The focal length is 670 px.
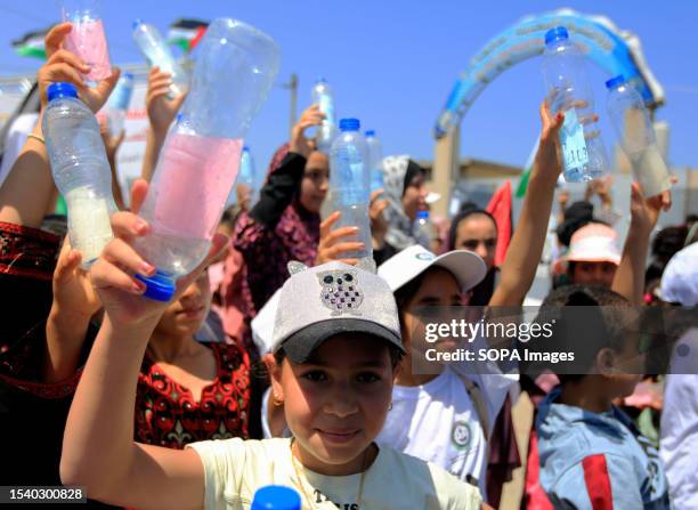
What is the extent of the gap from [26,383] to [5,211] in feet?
1.66

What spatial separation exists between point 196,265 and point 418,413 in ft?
4.51

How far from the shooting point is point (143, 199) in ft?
3.94

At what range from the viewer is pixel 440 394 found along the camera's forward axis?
2.41 metres

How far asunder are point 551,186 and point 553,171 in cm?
6

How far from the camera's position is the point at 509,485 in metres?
4.96

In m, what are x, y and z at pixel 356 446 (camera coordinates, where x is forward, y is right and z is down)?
(1.58, 0.02, 0.45)

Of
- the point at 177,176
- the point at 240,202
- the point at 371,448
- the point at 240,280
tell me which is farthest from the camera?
the point at 240,202

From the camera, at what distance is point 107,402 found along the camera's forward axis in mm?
1241

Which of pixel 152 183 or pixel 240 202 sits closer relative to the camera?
pixel 152 183

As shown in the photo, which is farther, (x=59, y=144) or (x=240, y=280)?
(x=240, y=280)

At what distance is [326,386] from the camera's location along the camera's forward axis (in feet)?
5.31

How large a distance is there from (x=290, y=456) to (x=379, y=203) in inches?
87.7

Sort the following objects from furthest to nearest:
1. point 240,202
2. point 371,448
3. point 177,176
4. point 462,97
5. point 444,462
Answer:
1. point 462,97
2. point 240,202
3. point 444,462
4. point 371,448
5. point 177,176

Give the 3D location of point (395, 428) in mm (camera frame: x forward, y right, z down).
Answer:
(2318, 160, 601)

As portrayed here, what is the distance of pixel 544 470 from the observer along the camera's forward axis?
2.46 meters

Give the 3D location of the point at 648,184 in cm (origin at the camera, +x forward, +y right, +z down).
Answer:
(287, 128, -30)

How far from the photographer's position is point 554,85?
254 cm

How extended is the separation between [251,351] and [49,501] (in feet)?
7.03

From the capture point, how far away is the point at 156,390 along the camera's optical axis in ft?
7.57

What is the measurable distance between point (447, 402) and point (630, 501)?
0.66m

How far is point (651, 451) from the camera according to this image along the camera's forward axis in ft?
8.18

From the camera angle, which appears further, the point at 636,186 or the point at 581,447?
the point at 636,186
